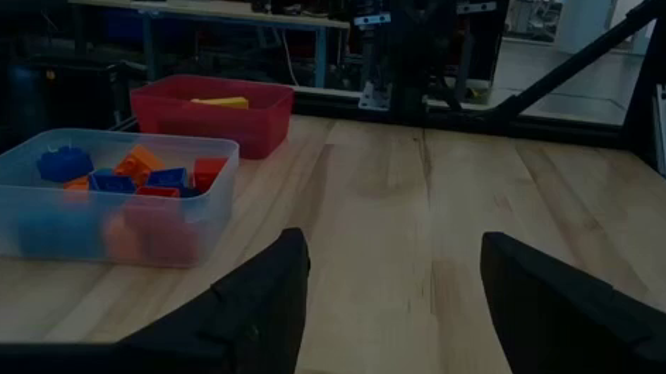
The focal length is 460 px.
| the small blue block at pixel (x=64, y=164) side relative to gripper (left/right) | left |
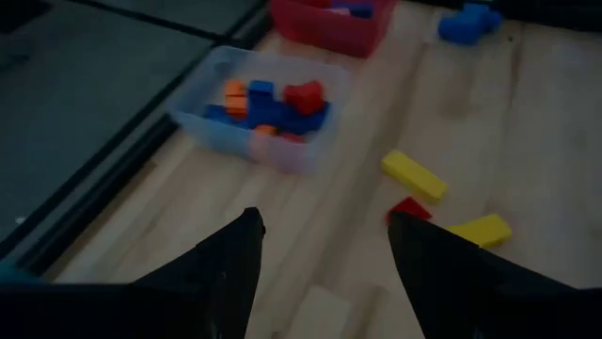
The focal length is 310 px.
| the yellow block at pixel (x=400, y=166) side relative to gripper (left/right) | right |
